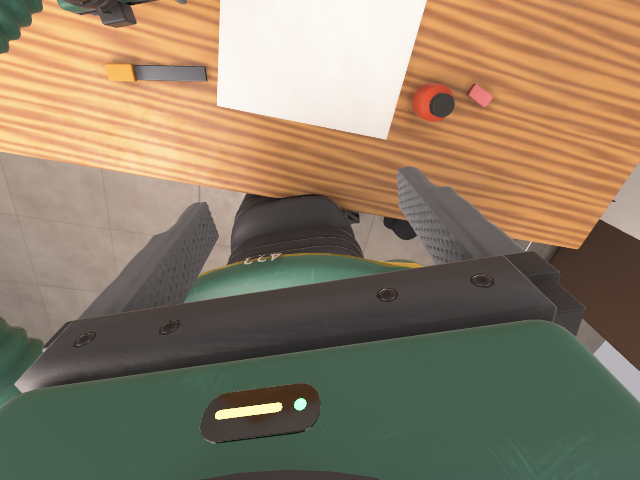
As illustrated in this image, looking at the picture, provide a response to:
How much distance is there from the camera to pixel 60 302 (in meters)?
1.857

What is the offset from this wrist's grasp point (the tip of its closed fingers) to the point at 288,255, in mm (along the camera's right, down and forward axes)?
(-37, 44, 271)

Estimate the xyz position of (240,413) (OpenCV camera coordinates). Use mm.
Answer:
(-12, 27, 49)

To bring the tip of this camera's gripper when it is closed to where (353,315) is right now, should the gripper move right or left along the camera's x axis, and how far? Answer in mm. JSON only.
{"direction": "right", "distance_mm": 16}

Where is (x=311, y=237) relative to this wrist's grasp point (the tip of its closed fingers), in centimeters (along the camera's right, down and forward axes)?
(-1.0, 1.6, 51.5)

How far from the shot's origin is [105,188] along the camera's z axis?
4.994 feet

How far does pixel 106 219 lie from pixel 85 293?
0.553 metres

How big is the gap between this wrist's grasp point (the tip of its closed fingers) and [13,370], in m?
0.327

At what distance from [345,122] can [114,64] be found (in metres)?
0.447

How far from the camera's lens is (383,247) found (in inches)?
68.31

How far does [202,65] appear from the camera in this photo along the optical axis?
59.7 cm

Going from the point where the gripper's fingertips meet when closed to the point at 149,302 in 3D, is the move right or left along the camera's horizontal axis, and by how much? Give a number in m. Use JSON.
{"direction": "left", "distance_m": 0.053}

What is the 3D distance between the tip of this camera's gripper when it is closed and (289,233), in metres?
0.534

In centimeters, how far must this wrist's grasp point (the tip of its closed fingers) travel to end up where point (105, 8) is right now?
41.8

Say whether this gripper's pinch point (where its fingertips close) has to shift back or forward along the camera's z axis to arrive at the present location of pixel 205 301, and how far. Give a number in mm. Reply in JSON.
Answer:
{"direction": "back", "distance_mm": 106}

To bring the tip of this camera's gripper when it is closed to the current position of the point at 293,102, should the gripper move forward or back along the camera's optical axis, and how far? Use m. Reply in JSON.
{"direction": "forward", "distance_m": 0.447}

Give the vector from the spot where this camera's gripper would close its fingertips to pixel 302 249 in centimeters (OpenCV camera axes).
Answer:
(-2.7, 4.1, 45.9)

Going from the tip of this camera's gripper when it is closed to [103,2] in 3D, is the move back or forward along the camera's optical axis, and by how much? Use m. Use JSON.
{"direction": "forward", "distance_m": 0.175}

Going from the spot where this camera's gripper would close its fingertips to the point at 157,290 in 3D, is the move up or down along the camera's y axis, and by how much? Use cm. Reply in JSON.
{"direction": "down", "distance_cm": 4.1}

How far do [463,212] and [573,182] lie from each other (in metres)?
0.835
